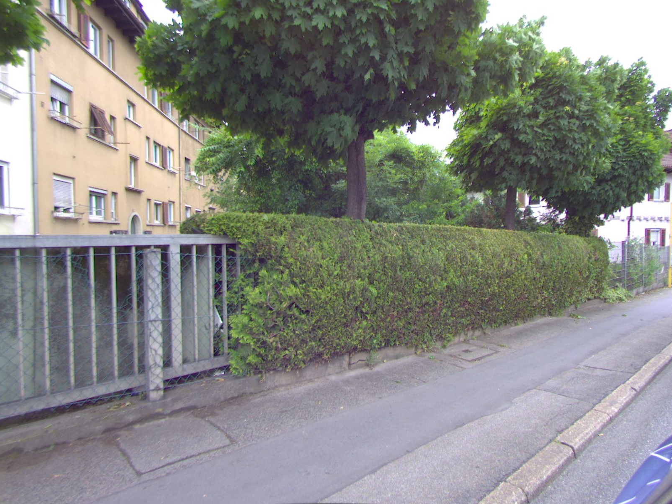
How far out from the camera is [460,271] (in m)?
5.70

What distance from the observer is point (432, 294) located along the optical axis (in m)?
5.29

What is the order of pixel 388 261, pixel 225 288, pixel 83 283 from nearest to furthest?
1. pixel 83 283
2. pixel 225 288
3. pixel 388 261

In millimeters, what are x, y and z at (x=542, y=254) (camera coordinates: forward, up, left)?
(7490, -44, -3673)

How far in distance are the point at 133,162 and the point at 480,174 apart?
16.4 meters

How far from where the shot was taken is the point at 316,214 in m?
4.33

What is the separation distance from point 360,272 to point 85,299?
2509mm

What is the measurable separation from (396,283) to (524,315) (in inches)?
153

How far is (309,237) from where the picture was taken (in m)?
3.96

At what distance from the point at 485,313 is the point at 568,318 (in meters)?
2.78

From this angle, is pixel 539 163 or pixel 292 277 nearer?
pixel 292 277

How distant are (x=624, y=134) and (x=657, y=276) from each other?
7456 mm

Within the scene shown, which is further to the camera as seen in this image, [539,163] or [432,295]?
[539,163]

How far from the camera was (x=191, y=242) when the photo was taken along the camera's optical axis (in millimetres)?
3375

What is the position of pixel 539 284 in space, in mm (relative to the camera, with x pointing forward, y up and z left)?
(7518, -554, -3631)

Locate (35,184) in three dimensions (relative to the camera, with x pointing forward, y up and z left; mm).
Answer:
(11724, 1855, 8553)

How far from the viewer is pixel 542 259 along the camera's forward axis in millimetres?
7486

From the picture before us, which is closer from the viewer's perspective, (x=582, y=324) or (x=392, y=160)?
(x=582, y=324)

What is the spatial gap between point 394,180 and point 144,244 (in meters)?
9.61

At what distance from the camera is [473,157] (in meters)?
7.36

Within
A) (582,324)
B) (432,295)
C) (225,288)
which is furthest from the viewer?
(582,324)

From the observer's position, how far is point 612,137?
8050 millimetres

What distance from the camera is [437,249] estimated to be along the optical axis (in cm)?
536
